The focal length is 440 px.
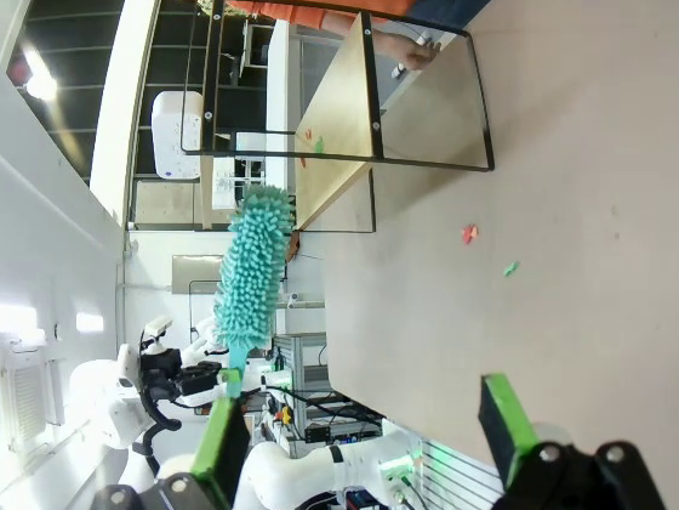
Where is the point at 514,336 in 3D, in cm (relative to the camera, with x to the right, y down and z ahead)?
(20.4, 9.5, 47.6)

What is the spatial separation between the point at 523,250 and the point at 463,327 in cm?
16.4

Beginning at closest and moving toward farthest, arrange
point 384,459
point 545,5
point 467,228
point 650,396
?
1. point 650,396
2. point 545,5
3. point 467,228
4. point 384,459

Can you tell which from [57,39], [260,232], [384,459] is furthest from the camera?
[57,39]

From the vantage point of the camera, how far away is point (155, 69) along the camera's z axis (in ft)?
17.63

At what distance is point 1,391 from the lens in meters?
2.07

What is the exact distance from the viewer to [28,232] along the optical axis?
2.66m

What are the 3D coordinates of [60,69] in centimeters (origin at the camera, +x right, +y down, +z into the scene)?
(-390.2, -257.9, 481.8)

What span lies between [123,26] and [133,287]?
3734mm

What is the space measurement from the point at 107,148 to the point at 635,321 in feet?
19.27

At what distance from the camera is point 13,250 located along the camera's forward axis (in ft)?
7.99

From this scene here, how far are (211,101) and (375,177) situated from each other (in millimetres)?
510

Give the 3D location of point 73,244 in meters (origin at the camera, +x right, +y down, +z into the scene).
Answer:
(-2.526, -0.104, 3.613)

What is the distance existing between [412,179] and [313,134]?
18.1 centimetres

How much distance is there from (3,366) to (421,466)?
2.66 meters

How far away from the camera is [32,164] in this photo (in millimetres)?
2679

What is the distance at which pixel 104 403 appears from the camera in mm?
667

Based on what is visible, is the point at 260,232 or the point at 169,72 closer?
the point at 260,232

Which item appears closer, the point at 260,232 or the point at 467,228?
the point at 467,228

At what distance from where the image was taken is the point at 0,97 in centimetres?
207.9

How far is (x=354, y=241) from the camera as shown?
100.5cm

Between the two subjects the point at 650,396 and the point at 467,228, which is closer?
the point at 650,396

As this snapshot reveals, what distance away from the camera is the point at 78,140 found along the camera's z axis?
191.88 inches
